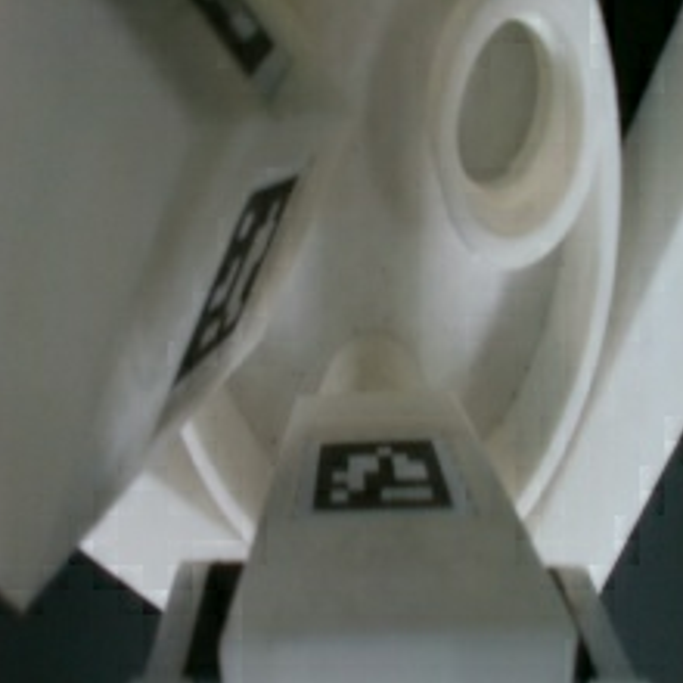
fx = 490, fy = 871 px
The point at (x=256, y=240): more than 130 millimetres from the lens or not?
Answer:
No
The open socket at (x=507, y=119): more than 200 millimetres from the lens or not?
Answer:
No
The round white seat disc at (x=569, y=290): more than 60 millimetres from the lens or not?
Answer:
Yes
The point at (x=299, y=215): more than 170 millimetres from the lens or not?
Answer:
No
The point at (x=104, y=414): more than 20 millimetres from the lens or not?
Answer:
Yes
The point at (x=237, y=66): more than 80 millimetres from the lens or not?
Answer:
No
